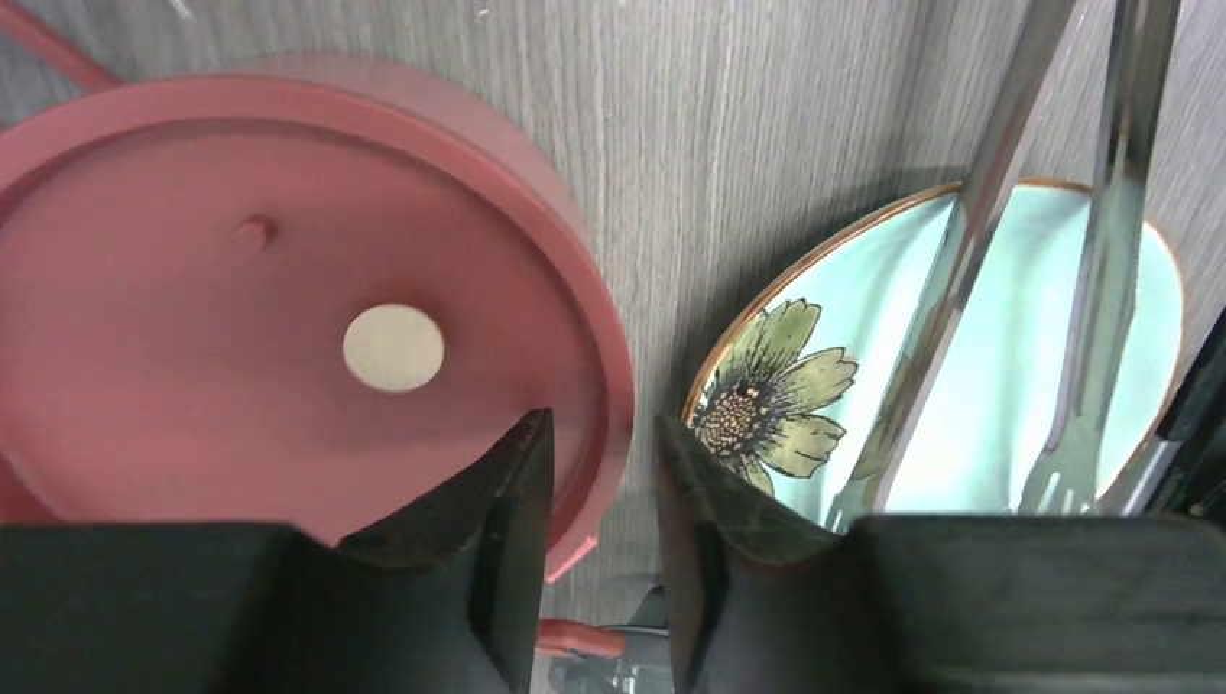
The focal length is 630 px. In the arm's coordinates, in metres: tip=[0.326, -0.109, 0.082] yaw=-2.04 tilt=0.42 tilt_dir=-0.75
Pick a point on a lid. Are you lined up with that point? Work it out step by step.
Lid: at (240, 210)
Spot straight below the gripper: (601, 422)
Offset right in the picture ≈ -0.076 m
Offset up in the picture ≈ 0.050 m
Picture right, in the arm's axes = (cos(yaw), sin(yaw)) = (cos(-2.04), sin(-2.04)) = (-0.452, -0.892)
Picture up, in the arm's axes = (-sin(yaw), cos(yaw)) = (0.892, -0.452)
Move = offset right × picture right + offset up × picture up = -0.076 × (-0.452, -0.892) + 0.050 × (0.892, -0.452) = (0.079, 0.045) m
New position = tip + move = (0.326, -0.109) + (0.079, 0.045) = (0.405, -0.064) m
Distance to move = √(0.079² + 0.045²) = 0.091 m
Lined up (within 0.02 m)? 0.091 ≥ 0.02, so no
